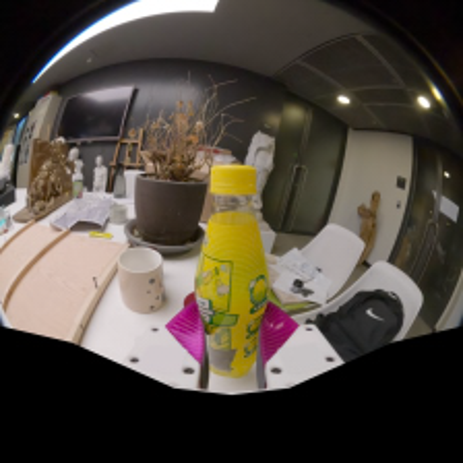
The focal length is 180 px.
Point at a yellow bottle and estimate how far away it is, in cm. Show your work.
Location: (232, 278)
Opposite edges: (197, 271), (265, 271)
Span in the image = 265 − 197 = 68 px
Actual span ≈ 4.1 cm
Depth = focal length × actual span ÷ span in the image = 180 × 4.1 ÷ 68 = 10.9 cm
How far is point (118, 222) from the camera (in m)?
0.595
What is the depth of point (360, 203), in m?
2.853
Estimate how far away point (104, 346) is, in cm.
17.9
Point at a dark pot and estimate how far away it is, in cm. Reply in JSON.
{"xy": [168, 213], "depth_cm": 45.7}
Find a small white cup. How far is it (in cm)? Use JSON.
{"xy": [141, 273], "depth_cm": 25.4}
